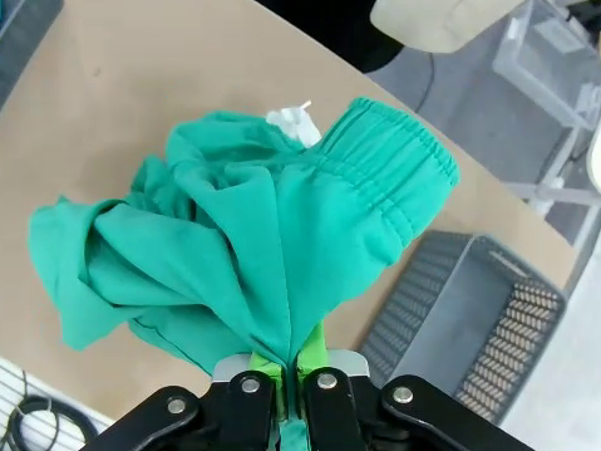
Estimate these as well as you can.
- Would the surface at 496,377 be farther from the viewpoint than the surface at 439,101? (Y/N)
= N
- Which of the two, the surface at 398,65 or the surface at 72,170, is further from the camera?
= surface at 398,65
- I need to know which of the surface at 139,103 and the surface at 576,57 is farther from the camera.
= surface at 576,57
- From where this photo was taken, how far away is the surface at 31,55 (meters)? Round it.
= 0.51
